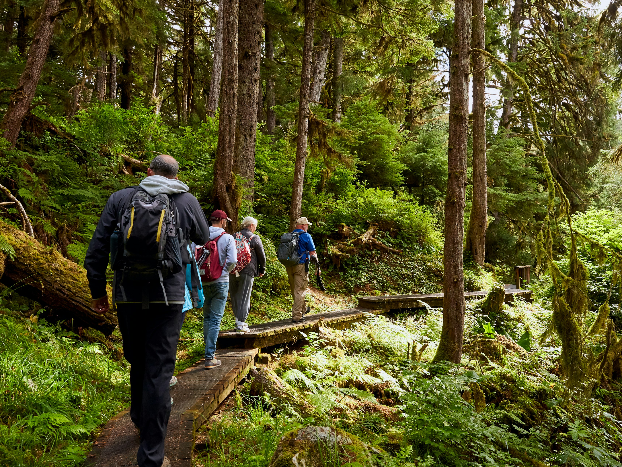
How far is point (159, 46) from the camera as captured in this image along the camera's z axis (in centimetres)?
1769

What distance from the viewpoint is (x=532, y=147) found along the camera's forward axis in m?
25.2

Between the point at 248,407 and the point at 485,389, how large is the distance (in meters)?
4.01

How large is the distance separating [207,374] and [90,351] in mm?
1545

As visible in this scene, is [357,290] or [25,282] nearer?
[25,282]

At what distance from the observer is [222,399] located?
14.6 ft

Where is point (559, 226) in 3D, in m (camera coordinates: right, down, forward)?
(11.02, -0.30, 17.57)

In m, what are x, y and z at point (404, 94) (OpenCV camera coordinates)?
(3.63, -5.43, 15.33)

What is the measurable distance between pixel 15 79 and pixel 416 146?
15.1 meters

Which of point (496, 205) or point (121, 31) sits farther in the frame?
point (496, 205)

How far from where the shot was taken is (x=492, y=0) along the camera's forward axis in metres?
18.4

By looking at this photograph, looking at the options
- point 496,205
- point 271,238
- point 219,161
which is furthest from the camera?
point 496,205

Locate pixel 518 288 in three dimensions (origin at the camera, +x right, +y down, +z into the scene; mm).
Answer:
(8198, 2178, 15673)

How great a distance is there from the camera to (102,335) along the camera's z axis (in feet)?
18.8

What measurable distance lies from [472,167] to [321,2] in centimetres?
926

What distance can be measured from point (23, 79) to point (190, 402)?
778cm

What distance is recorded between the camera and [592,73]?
17.9 metres

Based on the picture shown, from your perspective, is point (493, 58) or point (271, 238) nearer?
point (493, 58)

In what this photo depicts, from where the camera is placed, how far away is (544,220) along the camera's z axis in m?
5.62

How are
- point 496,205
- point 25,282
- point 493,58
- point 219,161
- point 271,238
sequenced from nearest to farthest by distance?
point 25,282, point 493,58, point 219,161, point 271,238, point 496,205

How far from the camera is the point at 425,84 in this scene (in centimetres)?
2206

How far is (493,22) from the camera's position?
1858 centimetres

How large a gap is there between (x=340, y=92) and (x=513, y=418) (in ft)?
47.9
